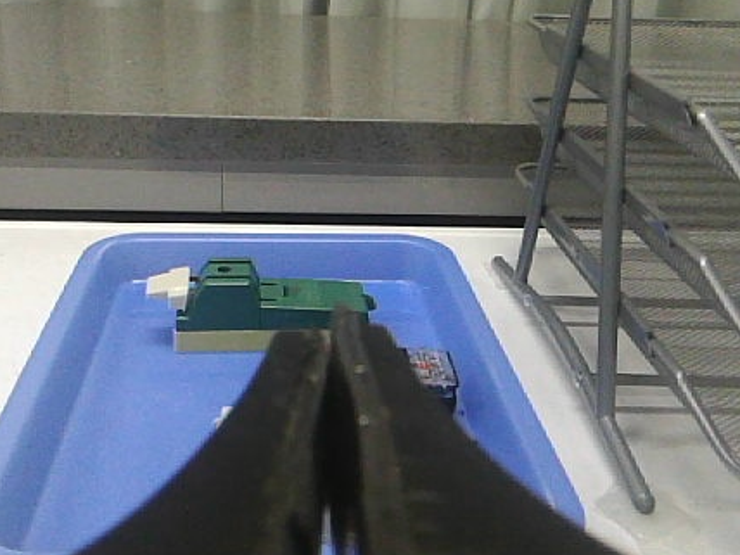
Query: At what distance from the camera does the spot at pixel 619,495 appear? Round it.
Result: It's roughly 44cm from the lens.
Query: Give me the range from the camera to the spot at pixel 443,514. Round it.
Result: Close to 7cm.
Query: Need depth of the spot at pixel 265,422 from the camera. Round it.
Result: Its depth is about 9cm.
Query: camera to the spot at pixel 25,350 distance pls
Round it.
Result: The camera is 52cm from the spot at pixel 25,350.
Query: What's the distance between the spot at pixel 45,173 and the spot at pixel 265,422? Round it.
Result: The distance is about 66cm.
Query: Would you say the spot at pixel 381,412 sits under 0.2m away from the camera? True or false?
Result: True
